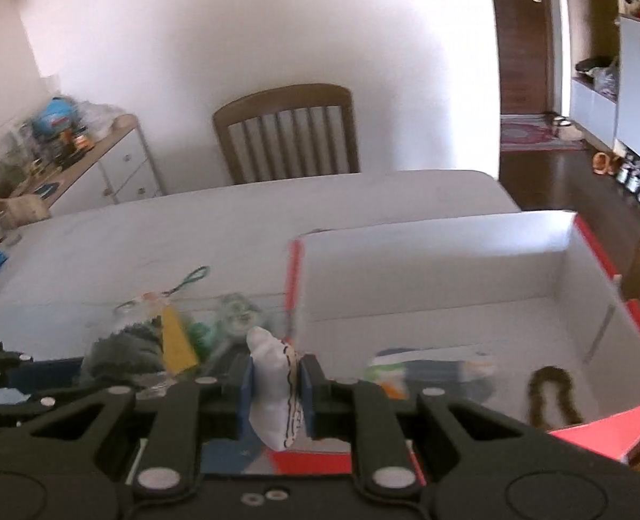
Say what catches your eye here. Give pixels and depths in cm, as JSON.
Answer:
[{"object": "flat packet", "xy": [437, 366], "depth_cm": 28.2}, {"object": "white plush toy", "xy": [273, 387], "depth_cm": 13.2}]

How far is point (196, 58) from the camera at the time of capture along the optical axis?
3.839 feet

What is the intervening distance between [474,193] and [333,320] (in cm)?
32.6

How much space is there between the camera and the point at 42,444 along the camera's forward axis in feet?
0.176

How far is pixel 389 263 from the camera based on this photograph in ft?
1.248

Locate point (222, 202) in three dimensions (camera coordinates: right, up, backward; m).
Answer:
(-0.171, 0.103, -0.685)

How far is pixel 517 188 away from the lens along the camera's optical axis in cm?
199.7

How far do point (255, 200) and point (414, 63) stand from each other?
33.32 inches

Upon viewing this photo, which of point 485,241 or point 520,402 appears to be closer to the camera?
point 520,402

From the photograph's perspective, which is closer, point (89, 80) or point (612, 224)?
point (89, 80)

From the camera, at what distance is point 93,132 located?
3.819ft

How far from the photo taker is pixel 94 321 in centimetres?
48.6

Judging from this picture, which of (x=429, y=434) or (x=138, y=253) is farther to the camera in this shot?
(x=138, y=253)

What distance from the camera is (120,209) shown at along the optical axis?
0.756 m

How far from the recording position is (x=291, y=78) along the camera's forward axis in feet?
4.002

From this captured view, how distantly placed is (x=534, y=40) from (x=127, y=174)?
9.442 feet

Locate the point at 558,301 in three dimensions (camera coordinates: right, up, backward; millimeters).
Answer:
(263, -43, -379)

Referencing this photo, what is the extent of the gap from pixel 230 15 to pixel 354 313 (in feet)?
3.660
